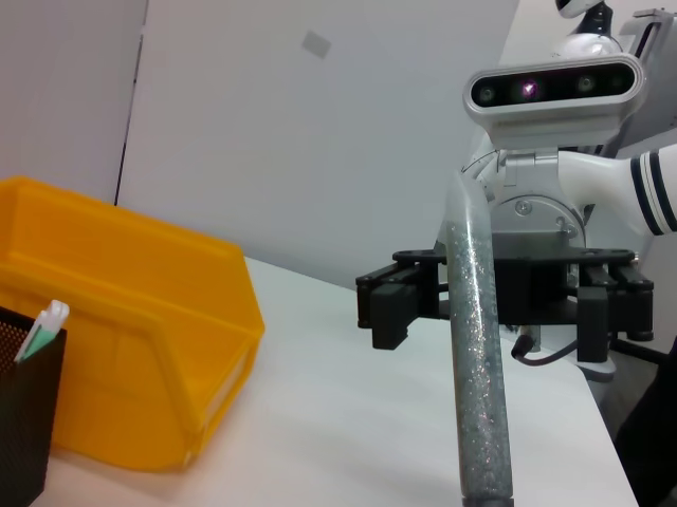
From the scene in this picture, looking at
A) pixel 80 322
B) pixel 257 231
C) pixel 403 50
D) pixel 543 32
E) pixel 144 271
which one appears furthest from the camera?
pixel 543 32

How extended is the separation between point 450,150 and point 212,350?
0.403 metres

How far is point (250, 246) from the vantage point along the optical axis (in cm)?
82.7

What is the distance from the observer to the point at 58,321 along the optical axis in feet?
1.078

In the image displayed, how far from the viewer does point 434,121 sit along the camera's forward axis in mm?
749

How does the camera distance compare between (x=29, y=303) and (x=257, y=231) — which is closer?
(x=29, y=303)

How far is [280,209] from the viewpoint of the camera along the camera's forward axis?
2.644 feet

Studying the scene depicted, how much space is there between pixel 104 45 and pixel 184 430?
465 millimetres

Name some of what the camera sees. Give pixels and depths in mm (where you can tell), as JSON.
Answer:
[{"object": "holder", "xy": [21, 424], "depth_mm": 323}, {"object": "glue", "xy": [476, 360]}, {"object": "trash can", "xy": [117, 339], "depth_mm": 368}]

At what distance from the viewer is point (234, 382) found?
1.540 ft

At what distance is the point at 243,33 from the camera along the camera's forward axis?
743 mm

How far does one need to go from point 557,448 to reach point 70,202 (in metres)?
0.457

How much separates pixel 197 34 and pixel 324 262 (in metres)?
0.311

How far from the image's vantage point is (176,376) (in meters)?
0.368

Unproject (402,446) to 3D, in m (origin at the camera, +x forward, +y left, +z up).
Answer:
(0.514, -0.057, -0.151)

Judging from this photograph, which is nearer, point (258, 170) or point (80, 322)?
point (80, 322)

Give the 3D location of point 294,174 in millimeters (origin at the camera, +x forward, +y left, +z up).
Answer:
(789, 45, 100)

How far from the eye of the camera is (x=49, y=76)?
600 mm
